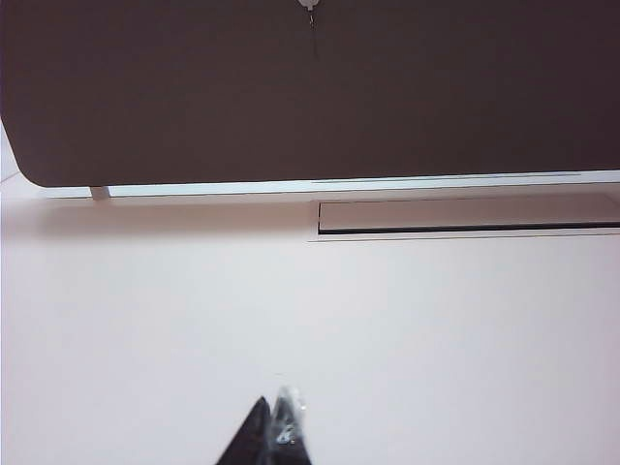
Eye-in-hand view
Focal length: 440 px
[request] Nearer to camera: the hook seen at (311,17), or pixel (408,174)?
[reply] the hook seen at (311,17)
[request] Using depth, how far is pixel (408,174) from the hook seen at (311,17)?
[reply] 235mm
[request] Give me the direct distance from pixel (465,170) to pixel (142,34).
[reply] 444mm
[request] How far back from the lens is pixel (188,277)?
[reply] 441mm
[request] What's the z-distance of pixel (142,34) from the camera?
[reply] 529mm
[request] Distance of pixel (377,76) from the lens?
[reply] 547mm
